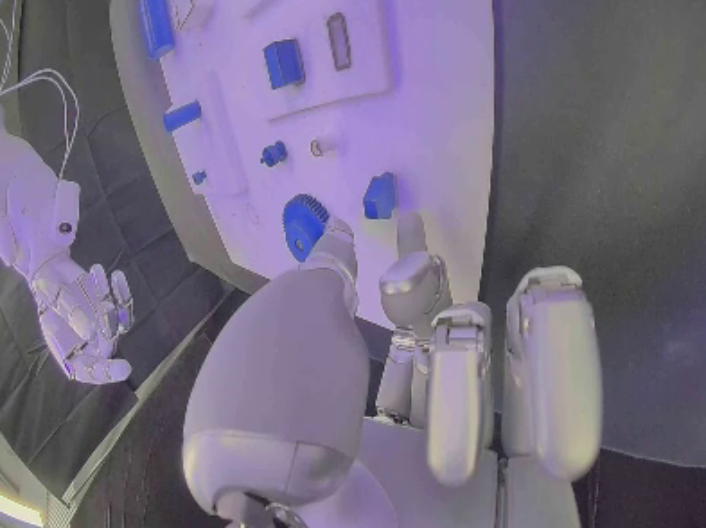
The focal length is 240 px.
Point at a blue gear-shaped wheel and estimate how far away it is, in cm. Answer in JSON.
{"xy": [306, 218], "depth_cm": 17.9}
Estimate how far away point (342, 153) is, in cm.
15.0
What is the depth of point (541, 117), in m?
0.09
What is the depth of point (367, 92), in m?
0.11
